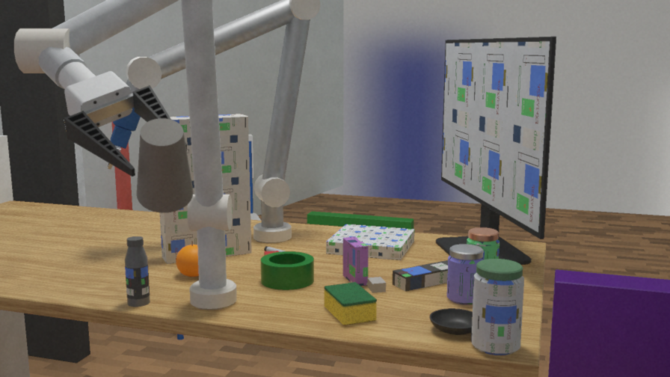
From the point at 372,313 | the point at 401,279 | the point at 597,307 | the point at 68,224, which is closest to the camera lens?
the point at 372,313

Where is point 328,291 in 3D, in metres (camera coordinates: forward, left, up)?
(1.271, 0.012, -0.188)

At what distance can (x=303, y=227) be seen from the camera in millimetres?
1873

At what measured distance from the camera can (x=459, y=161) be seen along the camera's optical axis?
1765 millimetres

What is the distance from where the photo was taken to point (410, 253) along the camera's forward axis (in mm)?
1641

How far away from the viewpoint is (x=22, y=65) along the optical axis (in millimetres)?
1029

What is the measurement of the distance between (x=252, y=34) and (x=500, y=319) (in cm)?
90.6

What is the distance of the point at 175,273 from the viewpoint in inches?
58.89

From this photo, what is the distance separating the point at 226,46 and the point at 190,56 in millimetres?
450

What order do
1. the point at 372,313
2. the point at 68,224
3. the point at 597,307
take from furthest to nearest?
the point at 597,307
the point at 68,224
the point at 372,313

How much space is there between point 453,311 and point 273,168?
0.654 m

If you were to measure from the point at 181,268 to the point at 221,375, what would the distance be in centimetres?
141.2

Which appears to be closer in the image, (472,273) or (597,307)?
(472,273)

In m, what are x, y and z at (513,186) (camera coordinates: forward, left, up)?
(1.442, -0.371, 0.004)

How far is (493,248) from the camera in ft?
4.503

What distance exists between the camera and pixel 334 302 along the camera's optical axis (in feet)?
4.086

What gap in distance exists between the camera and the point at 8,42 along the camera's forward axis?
2634 millimetres

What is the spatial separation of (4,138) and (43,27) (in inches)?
23.73

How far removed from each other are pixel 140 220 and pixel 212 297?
2.485ft

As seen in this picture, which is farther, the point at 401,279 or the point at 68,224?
the point at 68,224

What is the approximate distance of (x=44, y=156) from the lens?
8.810 feet

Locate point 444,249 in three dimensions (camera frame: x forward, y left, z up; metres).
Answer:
(1.651, -0.261, -0.145)
